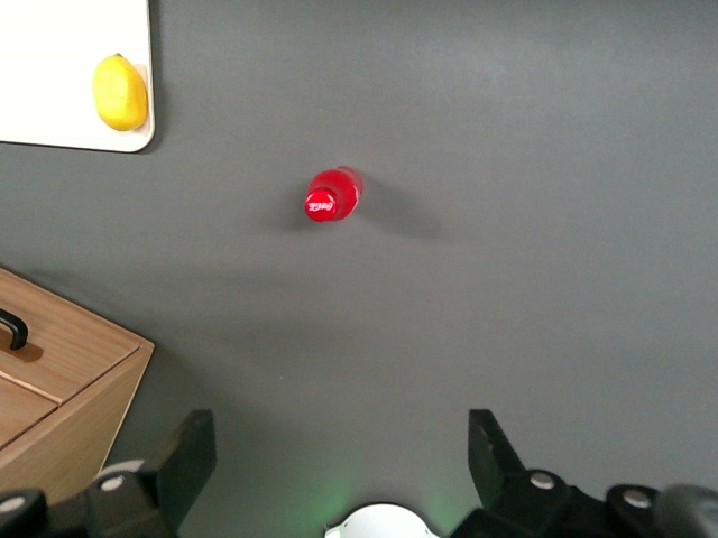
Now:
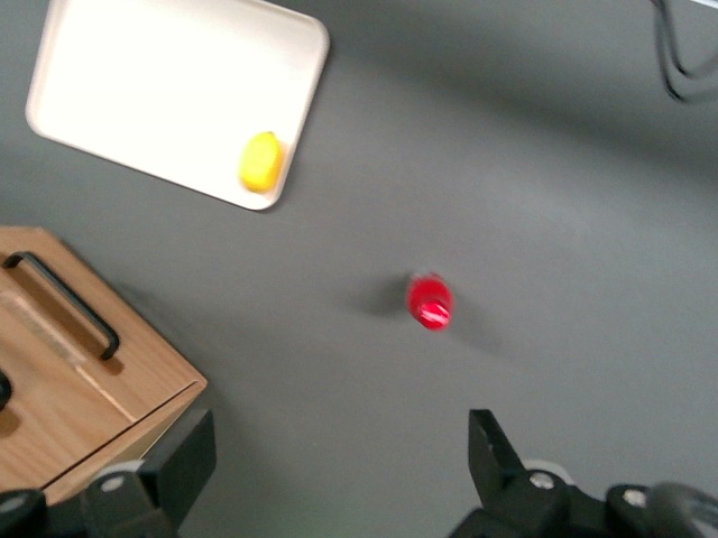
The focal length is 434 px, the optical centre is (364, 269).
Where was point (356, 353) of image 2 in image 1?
[292, 275]
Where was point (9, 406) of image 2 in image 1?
out of view
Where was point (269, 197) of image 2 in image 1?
[146, 133]
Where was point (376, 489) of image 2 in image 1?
[355, 404]
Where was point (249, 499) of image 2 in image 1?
[236, 445]
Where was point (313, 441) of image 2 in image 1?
[278, 374]
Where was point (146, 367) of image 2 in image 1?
[73, 345]
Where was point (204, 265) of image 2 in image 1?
[107, 226]
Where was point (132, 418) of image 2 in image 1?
[59, 399]
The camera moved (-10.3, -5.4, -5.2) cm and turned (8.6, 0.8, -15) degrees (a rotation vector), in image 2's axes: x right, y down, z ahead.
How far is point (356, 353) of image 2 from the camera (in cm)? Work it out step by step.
Match in image 1: (292, 275)
Lens distortion: small
Corrected for the turn = (292, 275) rotated by (-8.6, -0.8, 15) degrees = (277, 320)
Shift in x = 277 − 356 = -79 px
Pixels from centre = 277 − 364 = -87 px
Depth = (focal length × move right − pixels from centre × move ahead) ÷ shift = (434 × (-10.3) − (-87) × (-5.2)) ÷ (-79) = (-4470.2 − 452.4) ÷ (-79) = -4922.6 ÷ (-79) = 62.3 cm
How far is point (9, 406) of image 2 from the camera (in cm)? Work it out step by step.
Match in image 1: out of view, so can't triangulate
Depth ≈ 39.3 cm
